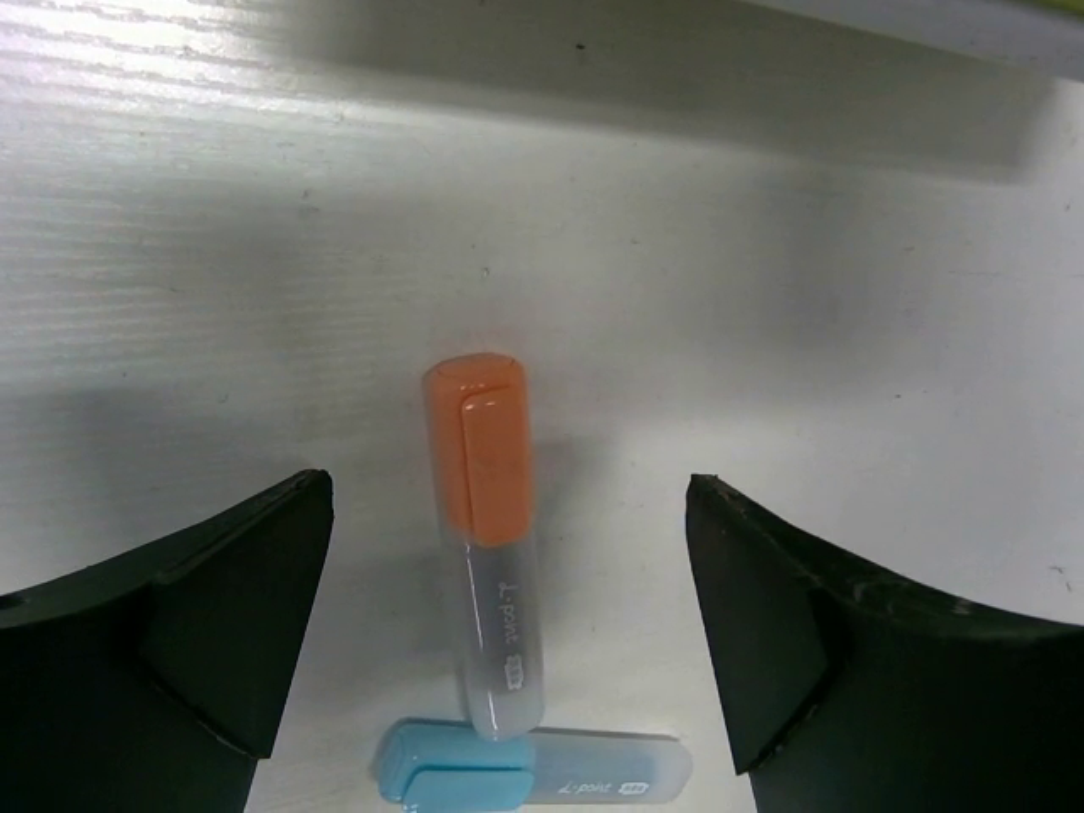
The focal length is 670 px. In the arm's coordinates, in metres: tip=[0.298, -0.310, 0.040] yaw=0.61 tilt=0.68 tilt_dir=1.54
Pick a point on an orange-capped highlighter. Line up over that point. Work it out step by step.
Orange-capped highlighter: pixel (485, 510)
Going straight down, the gripper lands at: (489, 471)
Error right in the image ≈ -0.001 m
Error up in the image ≈ -0.010 m
Image right, in the arm's axes = (cos(yaw), sin(yaw)) = (cos(0.61), sin(0.61)) = (0.820, 0.573)
Image up, in the arm's axes = (-sin(yaw), cos(yaw)) = (-0.573, 0.820)
Move = error right × image right + error up × image up = -0.001 × (0.820, 0.573) + (-0.010) × (-0.573, 0.820) = (0.005, -0.009) m
Target = tip + move = (0.298, -0.310) + (0.005, -0.009) = (0.303, -0.319) m
Length of the move = √(0.005² + (-0.009)²) = 0.010 m
Lined up already (within 0.02 m)? 0.010 < 0.02, so yes
